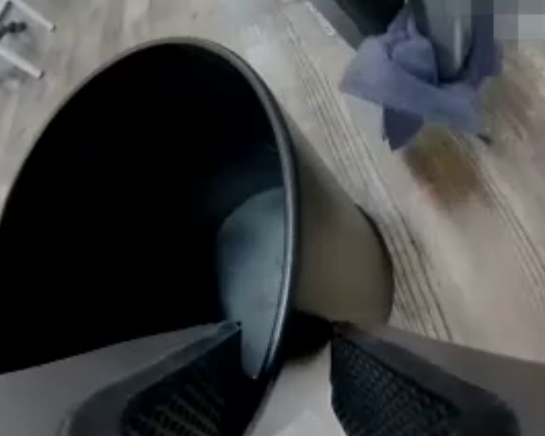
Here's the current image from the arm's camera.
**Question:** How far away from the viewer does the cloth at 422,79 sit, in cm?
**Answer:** Approximately 13.1 centimeters

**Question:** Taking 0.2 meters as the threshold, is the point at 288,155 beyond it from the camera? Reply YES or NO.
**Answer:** NO

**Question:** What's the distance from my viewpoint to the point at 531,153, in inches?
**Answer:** Approximately 10.1 inches

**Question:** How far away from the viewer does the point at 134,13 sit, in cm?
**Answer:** Approximately 71.1 centimeters

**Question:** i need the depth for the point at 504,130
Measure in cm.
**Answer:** Approximately 27.3 centimeters

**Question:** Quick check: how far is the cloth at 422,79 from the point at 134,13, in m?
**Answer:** Approximately 0.890 meters

